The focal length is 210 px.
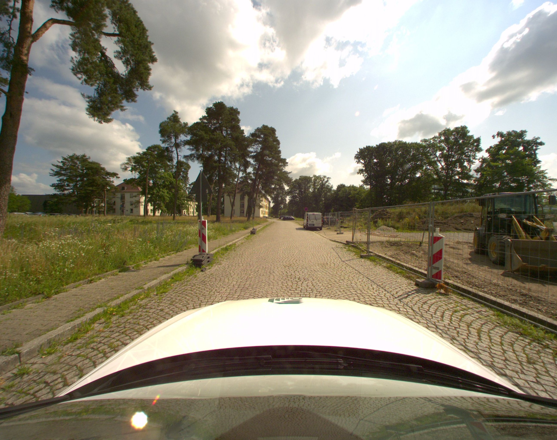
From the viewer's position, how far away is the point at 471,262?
7207 mm

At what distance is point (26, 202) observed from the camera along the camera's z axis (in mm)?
76717

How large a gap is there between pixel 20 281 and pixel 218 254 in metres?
5.06

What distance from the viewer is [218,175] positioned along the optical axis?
1147 inches

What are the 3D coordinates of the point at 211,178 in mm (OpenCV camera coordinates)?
(-9972, -5596, 29381)

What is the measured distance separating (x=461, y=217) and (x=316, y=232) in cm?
1528

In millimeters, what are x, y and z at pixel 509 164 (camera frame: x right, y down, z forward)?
(48838, -11456, 44766)

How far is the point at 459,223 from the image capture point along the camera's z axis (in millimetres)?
20997

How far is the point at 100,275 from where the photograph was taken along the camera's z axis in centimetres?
477

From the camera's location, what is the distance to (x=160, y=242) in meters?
8.03

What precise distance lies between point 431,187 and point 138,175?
89.1 meters

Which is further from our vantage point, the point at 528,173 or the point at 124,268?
the point at 528,173

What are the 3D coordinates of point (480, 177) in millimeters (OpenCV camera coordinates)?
(50451, -10325, 53048)

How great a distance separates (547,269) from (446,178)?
6375 centimetres

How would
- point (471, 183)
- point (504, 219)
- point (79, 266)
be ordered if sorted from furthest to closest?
point (471, 183), point (504, 219), point (79, 266)

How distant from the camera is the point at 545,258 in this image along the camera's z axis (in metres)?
5.90

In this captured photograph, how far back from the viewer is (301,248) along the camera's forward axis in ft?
32.8

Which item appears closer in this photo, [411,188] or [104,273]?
[104,273]

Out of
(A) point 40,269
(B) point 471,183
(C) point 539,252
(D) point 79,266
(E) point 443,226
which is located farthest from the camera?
(B) point 471,183

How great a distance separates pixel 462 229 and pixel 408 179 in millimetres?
49935

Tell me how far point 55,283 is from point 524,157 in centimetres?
7340

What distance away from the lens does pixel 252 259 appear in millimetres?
7372

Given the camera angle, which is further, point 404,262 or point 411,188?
point 411,188
